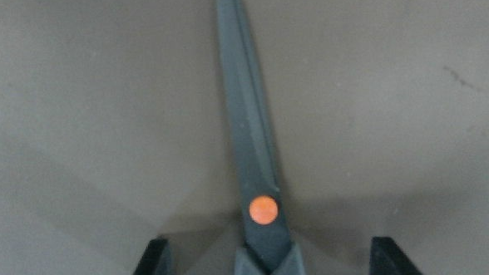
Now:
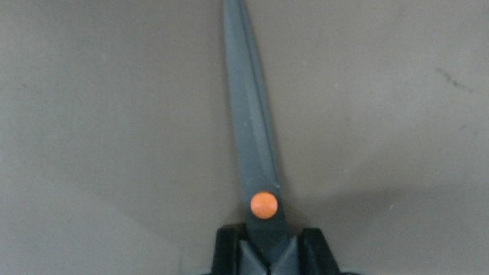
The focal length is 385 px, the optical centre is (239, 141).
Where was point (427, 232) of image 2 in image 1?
[434, 238]
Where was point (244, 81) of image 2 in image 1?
[242, 79]
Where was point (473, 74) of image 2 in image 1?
[482, 72]
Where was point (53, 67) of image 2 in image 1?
[40, 65]
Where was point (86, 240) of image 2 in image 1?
[76, 248]
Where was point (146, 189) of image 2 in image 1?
[139, 193]
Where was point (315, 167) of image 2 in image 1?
[317, 170]
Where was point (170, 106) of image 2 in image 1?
[163, 106]
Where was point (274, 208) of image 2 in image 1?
[274, 213]
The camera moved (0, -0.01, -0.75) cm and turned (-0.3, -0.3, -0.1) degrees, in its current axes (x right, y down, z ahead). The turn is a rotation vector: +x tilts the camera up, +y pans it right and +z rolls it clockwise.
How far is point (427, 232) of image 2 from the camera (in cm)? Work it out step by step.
In image 1: (434, 238)
Lens distortion: small
Without the rotation = (434, 238) rotated by (0.3, 0.3, 0.1) degrees = (436, 236)
Disparity in x = 436 - 427 = 9 px, too small to triangulate
Estimated depth ≈ 15.6 cm
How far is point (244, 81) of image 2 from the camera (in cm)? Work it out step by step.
In image 1: (242, 79)
Lens distortion: small
Without the rotation = (242, 79) rotated by (0.3, 0.3, 0.1) degrees = (244, 77)
Disparity in y = 77 - 81 = -4 px, too small to triangulate
Estimated depth ≈ 14.2 cm
